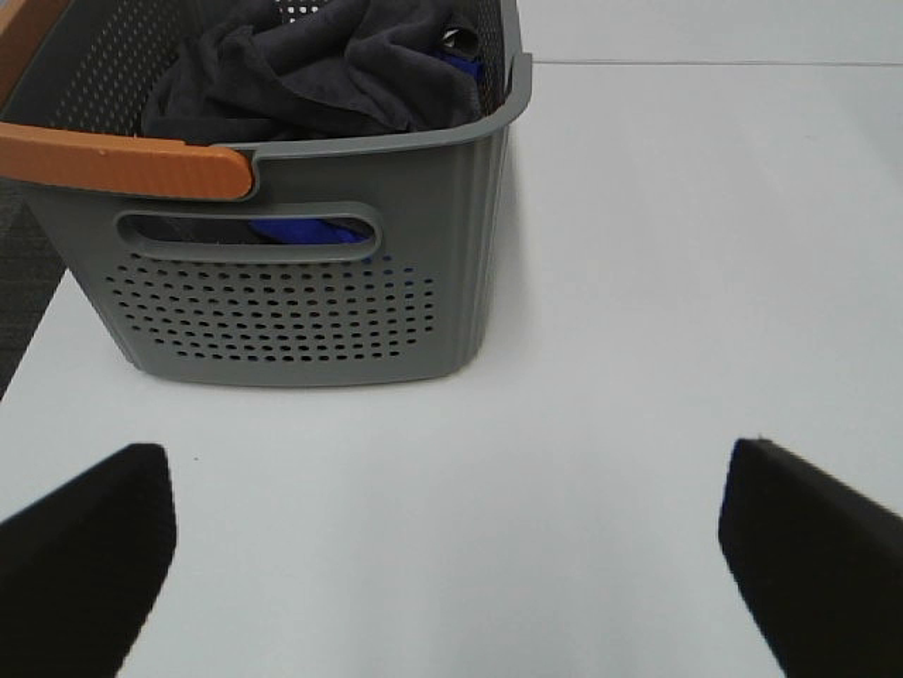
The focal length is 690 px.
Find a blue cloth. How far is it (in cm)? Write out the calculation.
Position in the image: (289, 232)
Opposite edges: (257, 231), (354, 231)
Apparent size = 354 - 257 = 97 px
Physical size ≈ 6.1 cm
Depth = focal length · physical size / apparent size = 690 · 6.1 / 97 = 43.4 cm
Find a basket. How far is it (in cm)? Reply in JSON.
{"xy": [387, 307], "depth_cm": 37.6}
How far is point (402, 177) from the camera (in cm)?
30.5
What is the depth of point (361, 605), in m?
0.35
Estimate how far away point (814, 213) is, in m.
0.56
